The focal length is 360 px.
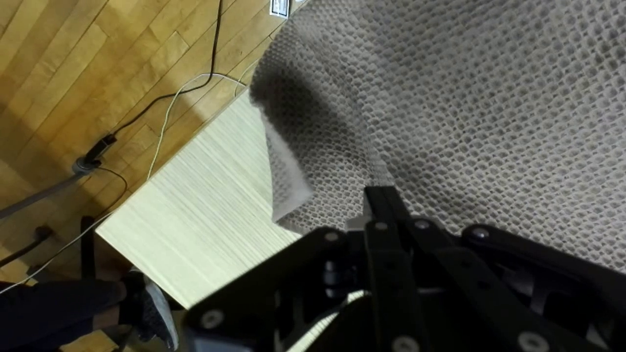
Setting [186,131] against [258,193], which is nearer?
[258,193]

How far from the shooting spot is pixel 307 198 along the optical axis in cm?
23.0

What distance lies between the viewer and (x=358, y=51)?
192 mm

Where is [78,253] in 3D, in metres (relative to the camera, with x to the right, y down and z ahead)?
(-0.969, 0.333, 1.459)

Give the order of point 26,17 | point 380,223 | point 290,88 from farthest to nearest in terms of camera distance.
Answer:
point 26,17
point 290,88
point 380,223

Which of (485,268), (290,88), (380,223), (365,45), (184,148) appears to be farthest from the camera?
(184,148)

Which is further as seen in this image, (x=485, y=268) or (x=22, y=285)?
(x=22, y=285)

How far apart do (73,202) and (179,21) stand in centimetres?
88.1

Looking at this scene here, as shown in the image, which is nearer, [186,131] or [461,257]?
[461,257]

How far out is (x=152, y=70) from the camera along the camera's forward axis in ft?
3.47

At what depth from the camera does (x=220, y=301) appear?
90mm

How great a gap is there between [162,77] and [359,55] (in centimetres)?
102.0

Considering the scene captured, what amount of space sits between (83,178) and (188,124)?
0.53 m

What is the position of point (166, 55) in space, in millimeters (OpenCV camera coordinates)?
(-431, -334, 1028)

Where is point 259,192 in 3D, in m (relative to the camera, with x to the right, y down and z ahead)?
(-0.044, 0.016, 0.274)

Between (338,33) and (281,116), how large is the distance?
0.06 metres

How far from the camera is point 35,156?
131.0cm

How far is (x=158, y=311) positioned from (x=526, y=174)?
1.46 metres

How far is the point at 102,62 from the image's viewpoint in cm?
107.6

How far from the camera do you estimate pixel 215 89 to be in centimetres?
104.7

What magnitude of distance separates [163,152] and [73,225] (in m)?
0.61

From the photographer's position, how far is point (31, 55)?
1.11 m

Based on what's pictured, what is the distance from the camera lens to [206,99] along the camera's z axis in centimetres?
107.1
